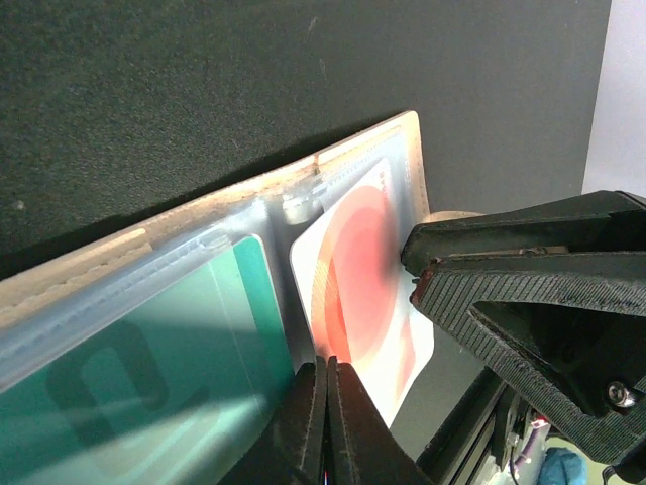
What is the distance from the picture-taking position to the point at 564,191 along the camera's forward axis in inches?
16.26

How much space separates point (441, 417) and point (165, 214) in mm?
212

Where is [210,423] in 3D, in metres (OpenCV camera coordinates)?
(-0.024, 0.037, 0.082)

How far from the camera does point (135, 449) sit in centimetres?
7.1

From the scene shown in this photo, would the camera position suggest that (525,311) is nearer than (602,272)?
No

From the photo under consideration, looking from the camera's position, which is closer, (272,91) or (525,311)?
(272,91)

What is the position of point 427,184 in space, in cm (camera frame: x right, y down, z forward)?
(3.9, -2.3, 15.1)

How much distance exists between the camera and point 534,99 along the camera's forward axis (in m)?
0.257

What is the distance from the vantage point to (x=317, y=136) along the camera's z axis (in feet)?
0.323

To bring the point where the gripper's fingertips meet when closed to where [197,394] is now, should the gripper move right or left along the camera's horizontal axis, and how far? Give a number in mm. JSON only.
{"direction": "left", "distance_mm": 26}

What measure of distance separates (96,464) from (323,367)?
0.045 metres

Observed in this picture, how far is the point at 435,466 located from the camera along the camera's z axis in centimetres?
23.5

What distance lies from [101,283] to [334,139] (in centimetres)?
6.5

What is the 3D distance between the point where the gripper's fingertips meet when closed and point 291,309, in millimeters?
20

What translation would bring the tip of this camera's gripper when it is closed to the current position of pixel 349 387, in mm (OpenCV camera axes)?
(4, -6, -19)

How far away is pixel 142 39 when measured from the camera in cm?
6.2

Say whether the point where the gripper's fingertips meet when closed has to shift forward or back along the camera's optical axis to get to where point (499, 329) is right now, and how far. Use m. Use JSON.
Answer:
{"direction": "forward", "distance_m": 0.020}

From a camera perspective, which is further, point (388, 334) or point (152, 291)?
point (388, 334)

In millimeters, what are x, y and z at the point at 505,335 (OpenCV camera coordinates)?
(53, 27, 116)

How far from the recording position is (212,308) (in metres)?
0.080

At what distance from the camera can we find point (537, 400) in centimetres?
11.6

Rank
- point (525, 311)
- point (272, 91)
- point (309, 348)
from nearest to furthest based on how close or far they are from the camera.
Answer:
point (272, 91) → point (309, 348) → point (525, 311)

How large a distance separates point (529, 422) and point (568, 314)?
304mm

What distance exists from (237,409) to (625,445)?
0.109 m

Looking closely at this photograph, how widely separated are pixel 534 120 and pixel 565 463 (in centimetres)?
67.2

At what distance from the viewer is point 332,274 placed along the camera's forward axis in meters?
0.110

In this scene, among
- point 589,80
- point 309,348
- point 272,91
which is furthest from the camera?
point 589,80
